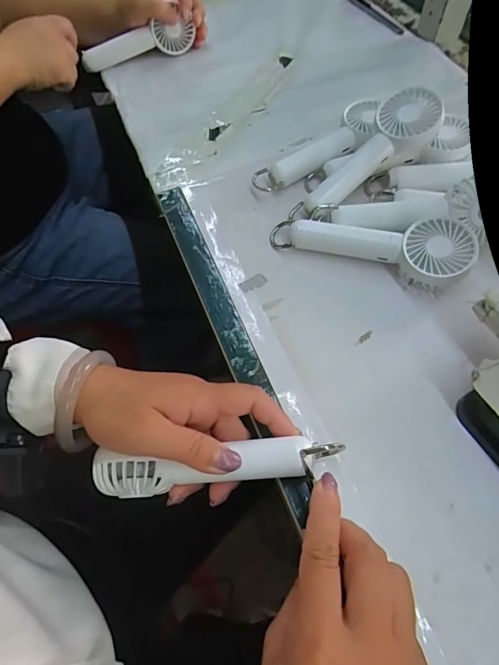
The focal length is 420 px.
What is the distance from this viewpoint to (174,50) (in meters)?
0.55

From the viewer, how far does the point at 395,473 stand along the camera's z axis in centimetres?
27.4

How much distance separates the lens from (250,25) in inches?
23.24

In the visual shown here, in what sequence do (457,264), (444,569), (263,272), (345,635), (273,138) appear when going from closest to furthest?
(345,635), (444,569), (457,264), (263,272), (273,138)

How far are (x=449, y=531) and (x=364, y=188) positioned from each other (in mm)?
305

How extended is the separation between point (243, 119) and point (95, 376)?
1.155 ft

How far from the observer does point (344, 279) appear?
1.153 feet

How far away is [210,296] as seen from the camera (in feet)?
1.16

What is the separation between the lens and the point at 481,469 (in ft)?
0.89

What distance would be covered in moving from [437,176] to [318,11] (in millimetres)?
385

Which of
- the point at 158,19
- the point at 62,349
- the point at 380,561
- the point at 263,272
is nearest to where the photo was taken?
the point at 380,561

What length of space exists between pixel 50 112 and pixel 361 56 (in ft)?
1.68

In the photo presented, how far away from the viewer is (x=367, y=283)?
0.35 metres

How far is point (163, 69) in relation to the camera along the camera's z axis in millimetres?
537

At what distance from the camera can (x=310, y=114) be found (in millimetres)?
473

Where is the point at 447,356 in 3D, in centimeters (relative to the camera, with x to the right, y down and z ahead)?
(15.1, 1.9, 31.8)

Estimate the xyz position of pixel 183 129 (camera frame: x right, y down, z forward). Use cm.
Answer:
(-7.5, -23.1, 47.3)

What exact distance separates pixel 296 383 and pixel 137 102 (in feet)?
1.35

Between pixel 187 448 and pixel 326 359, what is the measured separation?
0.13 m

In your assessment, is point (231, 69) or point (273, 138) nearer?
point (273, 138)

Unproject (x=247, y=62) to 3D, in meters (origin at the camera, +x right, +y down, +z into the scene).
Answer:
(-0.003, -0.350, 0.538)

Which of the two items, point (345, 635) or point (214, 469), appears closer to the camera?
point (345, 635)

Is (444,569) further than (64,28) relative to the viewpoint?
No
